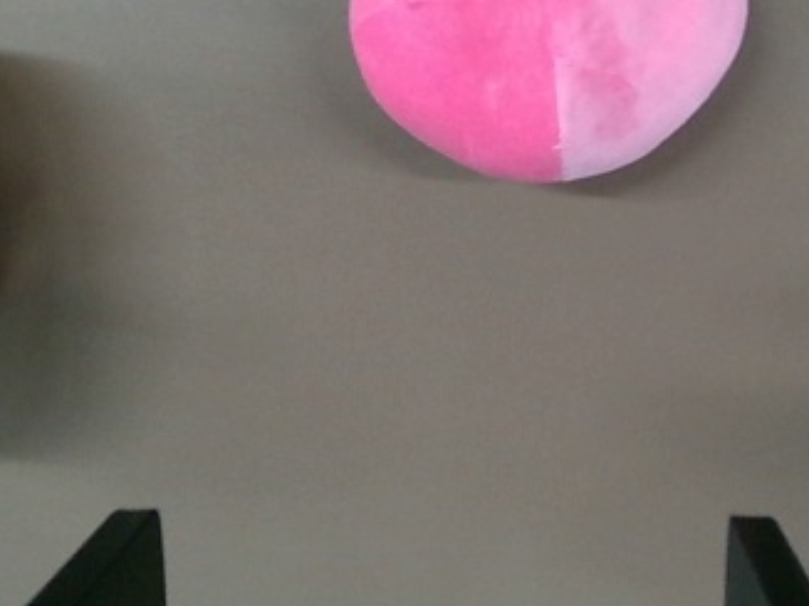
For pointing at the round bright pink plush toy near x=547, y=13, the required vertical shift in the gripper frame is up.
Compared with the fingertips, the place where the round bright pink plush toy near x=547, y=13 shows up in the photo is higher.
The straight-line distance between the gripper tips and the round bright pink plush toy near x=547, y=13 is 25.7 centimetres.
